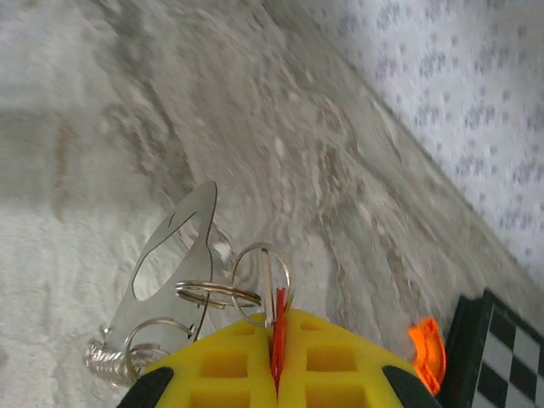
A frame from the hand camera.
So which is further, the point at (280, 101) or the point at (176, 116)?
the point at (280, 101)

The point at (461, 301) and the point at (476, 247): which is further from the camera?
the point at (476, 247)

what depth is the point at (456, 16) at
0.503 metres

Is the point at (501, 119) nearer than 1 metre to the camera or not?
yep

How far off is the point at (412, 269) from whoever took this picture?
0.465 metres

